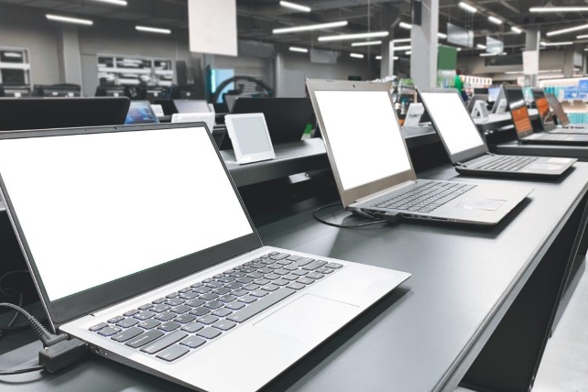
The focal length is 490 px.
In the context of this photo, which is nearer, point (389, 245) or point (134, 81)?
point (389, 245)

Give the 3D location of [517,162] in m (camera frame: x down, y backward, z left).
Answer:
(-0.12, -1.76, -0.81)

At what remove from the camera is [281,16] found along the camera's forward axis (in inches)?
454

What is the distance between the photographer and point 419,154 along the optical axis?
190 cm

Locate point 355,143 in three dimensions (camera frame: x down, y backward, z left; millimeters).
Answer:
(-123, -1139, -145)

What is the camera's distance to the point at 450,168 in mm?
1843

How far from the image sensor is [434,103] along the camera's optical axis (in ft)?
5.50

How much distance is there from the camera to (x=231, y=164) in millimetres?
1018

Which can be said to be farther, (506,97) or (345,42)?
(345,42)

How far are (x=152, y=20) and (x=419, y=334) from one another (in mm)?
11633

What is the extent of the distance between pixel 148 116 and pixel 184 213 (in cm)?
189

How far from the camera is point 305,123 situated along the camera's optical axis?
1.58m

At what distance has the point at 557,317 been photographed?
83.5 inches

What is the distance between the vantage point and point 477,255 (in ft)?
2.73

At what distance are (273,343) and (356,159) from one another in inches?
27.1

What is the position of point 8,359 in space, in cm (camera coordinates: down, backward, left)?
(17, -52, 30)

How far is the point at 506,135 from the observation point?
3114 mm

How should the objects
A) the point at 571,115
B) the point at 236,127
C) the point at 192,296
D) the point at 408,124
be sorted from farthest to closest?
the point at 571,115 → the point at 408,124 → the point at 236,127 → the point at 192,296

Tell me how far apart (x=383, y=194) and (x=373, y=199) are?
6 centimetres

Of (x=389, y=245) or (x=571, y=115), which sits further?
(x=571, y=115)

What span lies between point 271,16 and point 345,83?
1115cm

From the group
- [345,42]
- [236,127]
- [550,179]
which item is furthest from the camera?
[345,42]

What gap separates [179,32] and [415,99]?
10.7 metres
